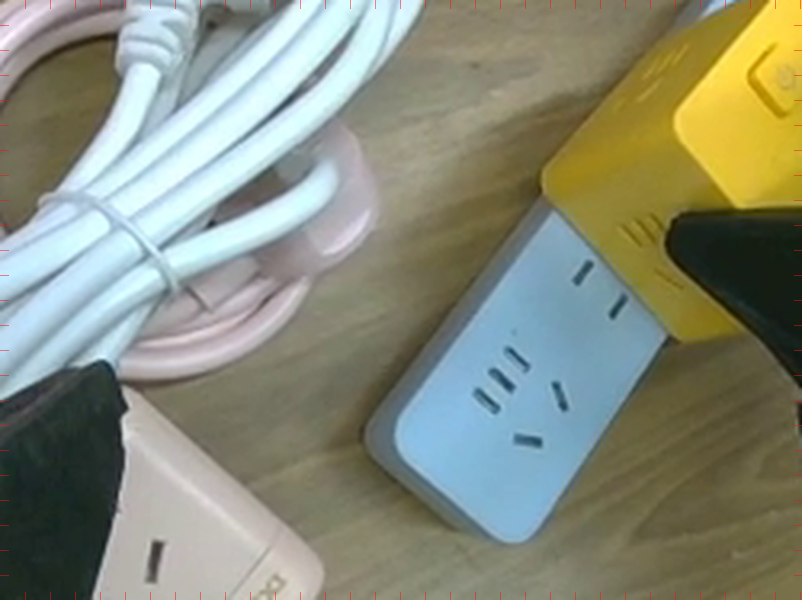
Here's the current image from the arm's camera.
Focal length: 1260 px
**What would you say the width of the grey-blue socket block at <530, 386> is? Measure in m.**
approx. 0.048 metres

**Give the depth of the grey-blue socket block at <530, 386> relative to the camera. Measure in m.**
approx. 0.297 metres

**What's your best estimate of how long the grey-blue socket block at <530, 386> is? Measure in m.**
approx. 0.072 metres

